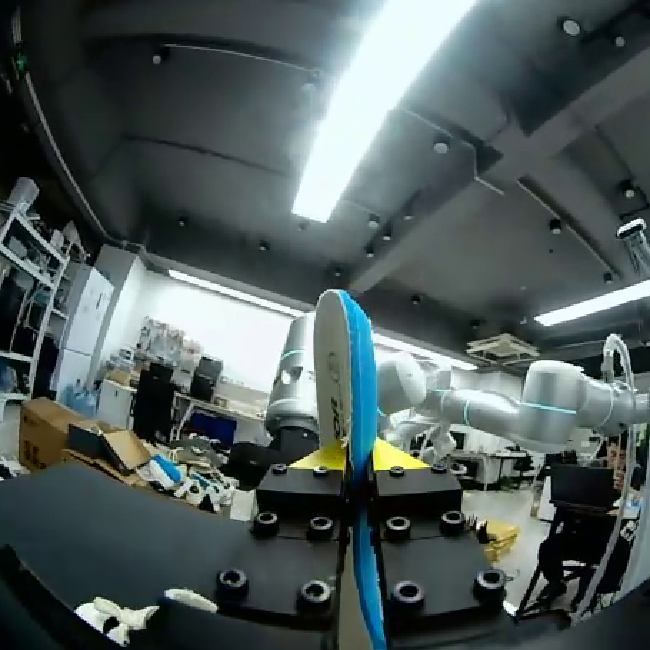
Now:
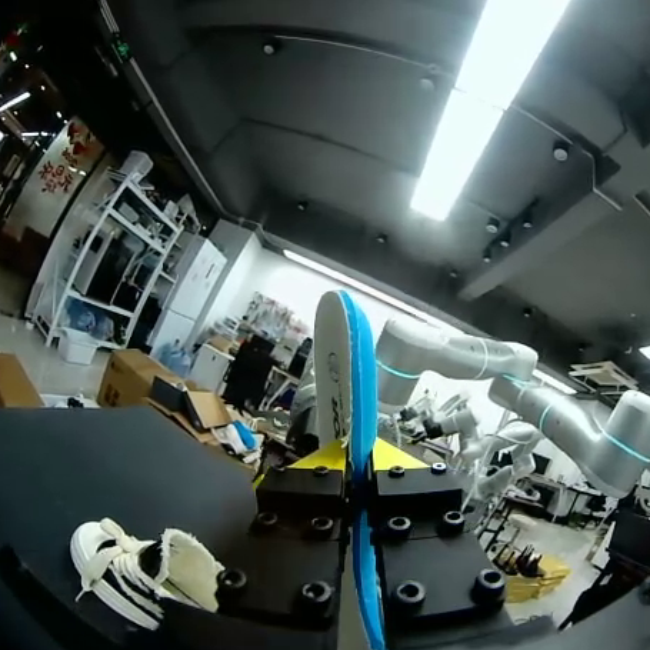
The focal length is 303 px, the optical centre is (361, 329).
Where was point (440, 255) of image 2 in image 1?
[323, 256]
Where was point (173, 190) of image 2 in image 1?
[57, 218]
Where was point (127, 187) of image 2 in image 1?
[15, 219]
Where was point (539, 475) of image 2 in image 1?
[459, 450]
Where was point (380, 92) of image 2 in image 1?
[263, 98]
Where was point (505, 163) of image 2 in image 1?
[385, 160]
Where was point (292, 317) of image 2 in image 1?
[184, 338]
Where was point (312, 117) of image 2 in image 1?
[194, 129]
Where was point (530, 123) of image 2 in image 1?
[413, 121]
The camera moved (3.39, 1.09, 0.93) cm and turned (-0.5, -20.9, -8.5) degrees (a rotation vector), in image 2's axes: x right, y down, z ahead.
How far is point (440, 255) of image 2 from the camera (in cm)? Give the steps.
Match in image 1: (323, 256)
Lens distortion: small
Without the rotation = (323, 256) rotated by (0.5, 20.9, 8.5) degrees = (447, 255)
Shift in x = 447 - 440 = 7 px, too small to triangulate
Depth by eye ~ 429.5 cm
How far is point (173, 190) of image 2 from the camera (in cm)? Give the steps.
Match in image 1: (57, 218)
Lens distortion: too large to triangulate
Depth by eye ~ 336.2 cm
